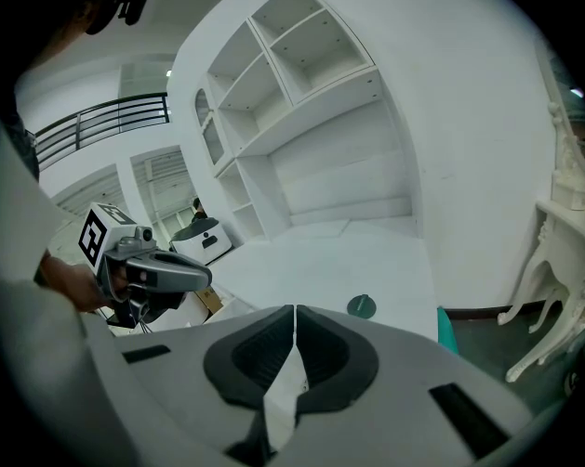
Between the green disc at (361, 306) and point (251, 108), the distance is 108.2 cm.
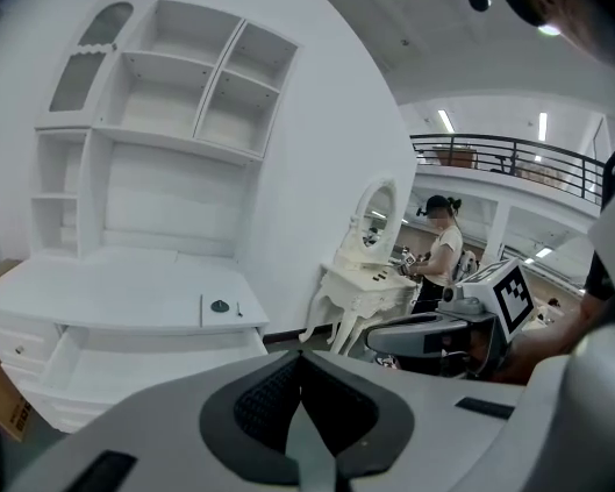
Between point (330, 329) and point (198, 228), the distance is 155.7 cm.
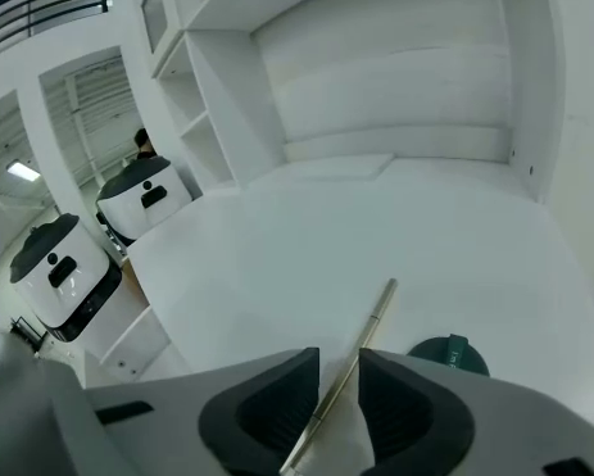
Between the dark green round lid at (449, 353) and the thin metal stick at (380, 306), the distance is 6.3 cm.
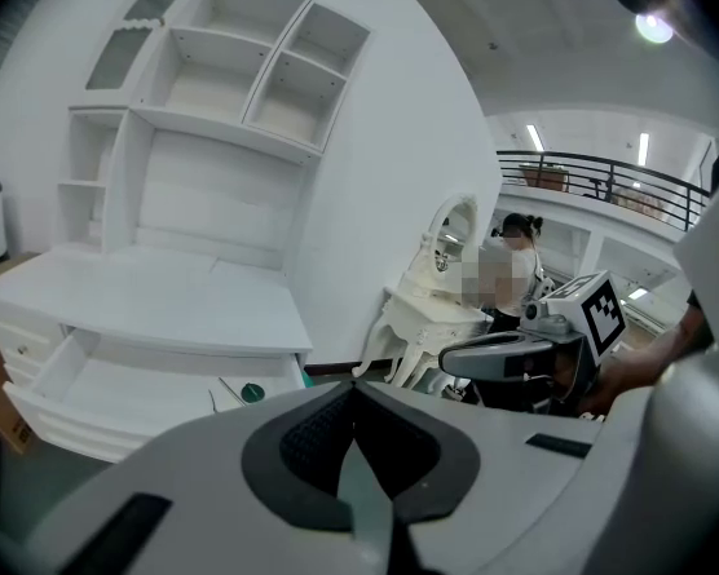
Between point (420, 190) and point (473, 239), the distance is 75.4 cm.
